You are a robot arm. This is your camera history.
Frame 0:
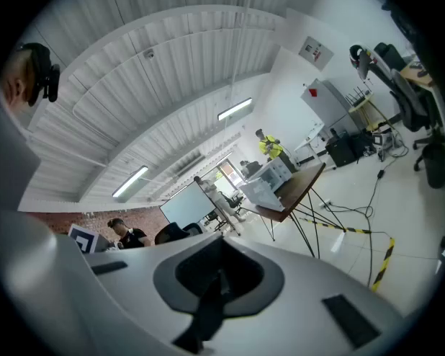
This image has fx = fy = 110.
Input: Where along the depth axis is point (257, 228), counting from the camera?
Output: Close to 2.15 meters.
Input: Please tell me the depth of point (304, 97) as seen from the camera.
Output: 1.56 meters from the camera.
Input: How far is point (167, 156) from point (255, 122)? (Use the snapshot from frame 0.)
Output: Roughly 3.63 meters in a straight line.
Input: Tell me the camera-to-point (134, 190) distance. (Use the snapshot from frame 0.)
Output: 3.05 meters.
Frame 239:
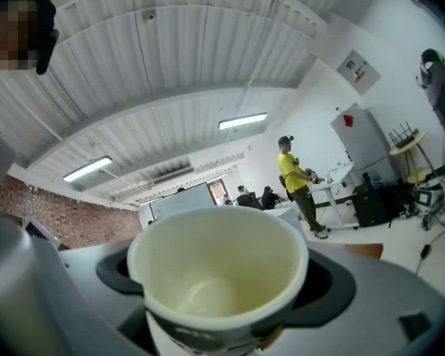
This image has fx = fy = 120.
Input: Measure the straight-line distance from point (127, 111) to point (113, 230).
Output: Estimated: 3.92 meters.
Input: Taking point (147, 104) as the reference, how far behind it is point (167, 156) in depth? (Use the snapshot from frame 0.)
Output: It's 1.72 meters deeper.
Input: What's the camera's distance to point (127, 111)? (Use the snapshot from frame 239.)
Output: About 1.28 meters.
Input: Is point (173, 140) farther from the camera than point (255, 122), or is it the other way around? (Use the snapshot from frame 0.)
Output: The more distant is point (255, 122).
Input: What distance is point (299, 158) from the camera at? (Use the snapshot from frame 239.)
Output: Point (299, 158) sits about 2.88 meters away.
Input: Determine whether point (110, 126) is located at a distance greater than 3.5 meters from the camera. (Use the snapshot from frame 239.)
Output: Nope.
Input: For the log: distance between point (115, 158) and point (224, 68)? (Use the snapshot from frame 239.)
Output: Roughly 2.86 meters in a straight line.
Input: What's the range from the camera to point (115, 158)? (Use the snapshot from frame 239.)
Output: Around 2.21 meters.
